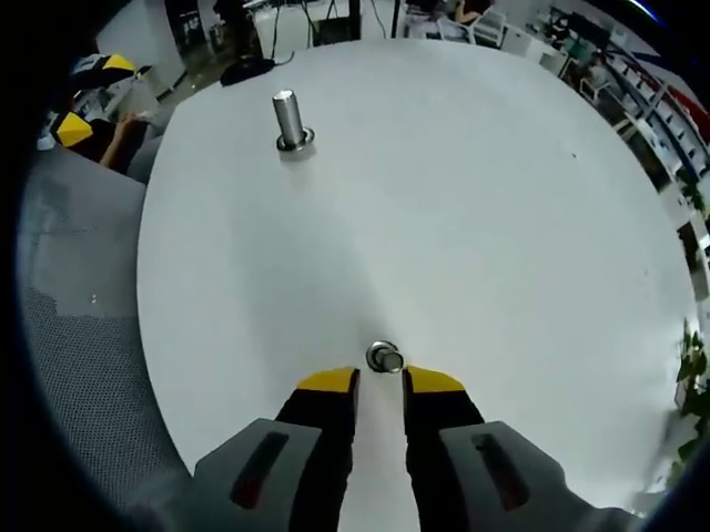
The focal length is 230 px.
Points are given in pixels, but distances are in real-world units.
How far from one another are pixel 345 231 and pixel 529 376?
175 mm

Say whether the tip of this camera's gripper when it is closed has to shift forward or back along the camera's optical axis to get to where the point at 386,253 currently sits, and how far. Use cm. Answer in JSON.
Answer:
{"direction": "forward", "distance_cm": 3.3}

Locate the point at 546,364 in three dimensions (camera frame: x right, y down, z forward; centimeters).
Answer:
(13.5, 7.7, 13.2)

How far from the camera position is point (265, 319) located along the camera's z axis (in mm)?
141

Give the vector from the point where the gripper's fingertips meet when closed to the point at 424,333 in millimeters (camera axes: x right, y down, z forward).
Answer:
(22, -13, 14)

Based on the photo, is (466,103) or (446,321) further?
(466,103)

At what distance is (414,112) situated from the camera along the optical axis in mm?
223

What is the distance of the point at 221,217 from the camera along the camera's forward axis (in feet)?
0.553

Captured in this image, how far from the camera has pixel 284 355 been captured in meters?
0.134

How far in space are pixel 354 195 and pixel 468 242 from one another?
0.094 meters

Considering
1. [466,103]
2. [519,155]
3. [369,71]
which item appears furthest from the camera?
[369,71]

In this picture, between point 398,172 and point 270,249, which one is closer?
point 270,249

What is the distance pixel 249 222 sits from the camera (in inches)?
6.57

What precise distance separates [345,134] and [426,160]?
8.3 cm

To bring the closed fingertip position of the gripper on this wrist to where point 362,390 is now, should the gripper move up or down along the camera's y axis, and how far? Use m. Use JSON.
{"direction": "down", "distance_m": 0.021}

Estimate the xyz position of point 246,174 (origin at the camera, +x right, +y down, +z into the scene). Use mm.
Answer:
(-116, -85, 185)

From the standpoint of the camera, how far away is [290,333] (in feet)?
0.457

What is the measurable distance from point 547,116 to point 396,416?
19.28 inches

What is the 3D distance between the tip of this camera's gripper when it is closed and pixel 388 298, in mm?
40

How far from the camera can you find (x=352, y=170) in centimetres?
18.6

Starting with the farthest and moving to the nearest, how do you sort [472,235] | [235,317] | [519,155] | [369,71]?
[369,71] > [519,155] > [472,235] > [235,317]

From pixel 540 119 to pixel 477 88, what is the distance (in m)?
0.120

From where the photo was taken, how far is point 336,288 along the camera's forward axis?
0.150 metres

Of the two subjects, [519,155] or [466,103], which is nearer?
[519,155]

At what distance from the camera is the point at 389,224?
6.62 inches

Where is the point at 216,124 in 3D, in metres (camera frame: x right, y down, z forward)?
(-0.209, -0.190, 0.223)

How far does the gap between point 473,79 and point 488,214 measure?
1.023 ft
